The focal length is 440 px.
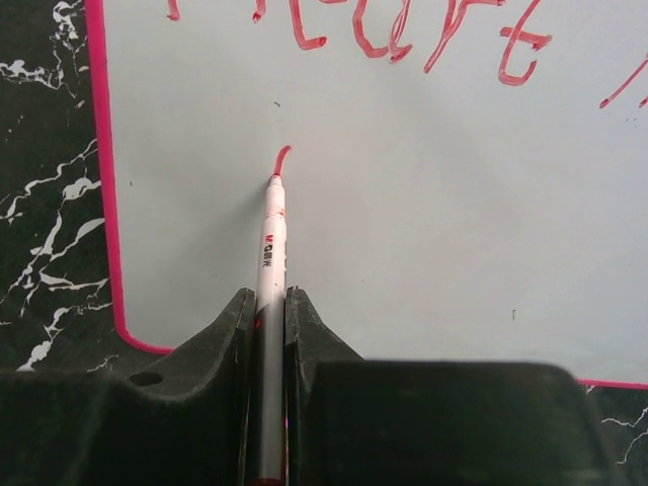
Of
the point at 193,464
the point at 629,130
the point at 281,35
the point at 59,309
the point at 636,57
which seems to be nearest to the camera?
the point at 193,464

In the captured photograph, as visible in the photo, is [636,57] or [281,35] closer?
[281,35]

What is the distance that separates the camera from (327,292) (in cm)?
24.8

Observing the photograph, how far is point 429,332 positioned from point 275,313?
0.17 metres

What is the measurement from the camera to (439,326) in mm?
279

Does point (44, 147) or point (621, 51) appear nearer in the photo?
point (621, 51)

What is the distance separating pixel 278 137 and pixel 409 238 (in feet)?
0.29

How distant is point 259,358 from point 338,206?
10.4 centimetres

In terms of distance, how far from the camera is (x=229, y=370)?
8.4 centimetres

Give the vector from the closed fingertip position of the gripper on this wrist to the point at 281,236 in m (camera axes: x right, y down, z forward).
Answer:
(0.002, -0.022, 0.021)

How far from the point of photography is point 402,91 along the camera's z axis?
17.5 cm

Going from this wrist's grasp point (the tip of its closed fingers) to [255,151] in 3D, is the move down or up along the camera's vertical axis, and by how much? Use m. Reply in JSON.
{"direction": "up", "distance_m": 0.058}

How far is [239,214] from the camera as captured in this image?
0.673ft

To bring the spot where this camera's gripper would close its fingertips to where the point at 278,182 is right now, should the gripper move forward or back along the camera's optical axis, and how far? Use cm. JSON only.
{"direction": "forward", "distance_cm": 4.4}

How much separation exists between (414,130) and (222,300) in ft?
0.45

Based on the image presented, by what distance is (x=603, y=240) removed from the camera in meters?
0.24

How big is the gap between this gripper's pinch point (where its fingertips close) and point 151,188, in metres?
0.08

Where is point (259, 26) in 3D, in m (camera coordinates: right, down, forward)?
(-0.023, -0.075, 0.152)

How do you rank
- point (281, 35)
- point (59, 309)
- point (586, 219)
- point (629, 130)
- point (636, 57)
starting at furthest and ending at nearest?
point (59, 309) → point (586, 219) → point (629, 130) → point (636, 57) → point (281, 35)

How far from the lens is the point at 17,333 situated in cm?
26.7

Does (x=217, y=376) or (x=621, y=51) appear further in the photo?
(x=621, y=51)

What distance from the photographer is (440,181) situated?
20.5 cm

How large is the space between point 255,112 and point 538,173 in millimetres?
132

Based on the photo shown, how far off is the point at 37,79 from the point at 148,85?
20.6 cm

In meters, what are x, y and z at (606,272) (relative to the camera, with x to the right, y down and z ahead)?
(0.160, 0.017, 0.259)

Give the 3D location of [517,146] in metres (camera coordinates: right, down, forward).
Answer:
(0.084, -0.042, 0.197)

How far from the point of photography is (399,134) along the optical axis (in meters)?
0.19
